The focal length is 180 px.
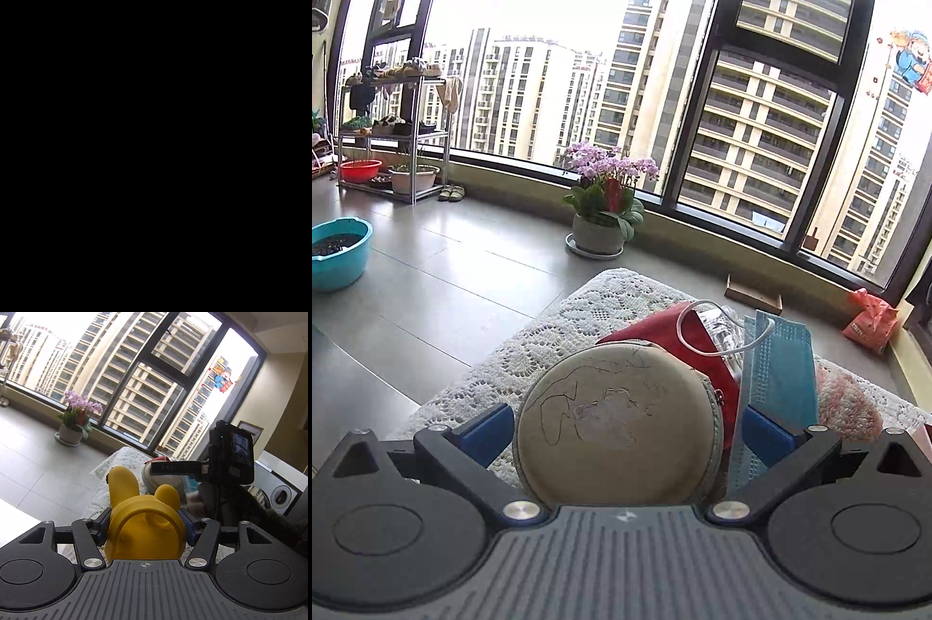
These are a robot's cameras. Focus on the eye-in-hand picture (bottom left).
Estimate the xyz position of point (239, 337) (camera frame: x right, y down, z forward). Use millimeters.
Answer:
(1155, -1685, 1673)

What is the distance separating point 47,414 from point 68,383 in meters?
0.433

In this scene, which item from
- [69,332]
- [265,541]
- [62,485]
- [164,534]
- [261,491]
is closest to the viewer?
[265,541]

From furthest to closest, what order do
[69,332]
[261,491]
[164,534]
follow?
[69,332] > [261,491] > [164,534]

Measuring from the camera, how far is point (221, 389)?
197.7 centimetres

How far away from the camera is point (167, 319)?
147.6cm

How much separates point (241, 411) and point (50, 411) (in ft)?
7.328

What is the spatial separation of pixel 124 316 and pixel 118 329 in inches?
7.33

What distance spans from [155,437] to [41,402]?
1.407 metres

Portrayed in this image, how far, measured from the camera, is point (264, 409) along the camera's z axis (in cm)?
159.0

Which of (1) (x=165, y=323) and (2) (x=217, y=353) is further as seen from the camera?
(2) (x=217, y=353)

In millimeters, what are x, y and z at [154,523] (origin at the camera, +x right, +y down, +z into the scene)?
(0, 39, 117)

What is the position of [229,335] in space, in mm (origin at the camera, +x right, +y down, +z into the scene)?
(1014, -1693, 1673)

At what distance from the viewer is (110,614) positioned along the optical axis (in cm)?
3.5

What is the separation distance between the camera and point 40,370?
154.2cm

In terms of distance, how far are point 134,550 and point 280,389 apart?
2100 mm

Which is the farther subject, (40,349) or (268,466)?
(40,349)

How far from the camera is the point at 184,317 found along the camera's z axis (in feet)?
4.941

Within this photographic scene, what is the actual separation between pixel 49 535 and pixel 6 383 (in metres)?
2.395

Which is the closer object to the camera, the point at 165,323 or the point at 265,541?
the point at 265,541

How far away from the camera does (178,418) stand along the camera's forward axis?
204.8cm

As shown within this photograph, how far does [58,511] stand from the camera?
833 mm

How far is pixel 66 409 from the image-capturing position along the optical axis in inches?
65.99
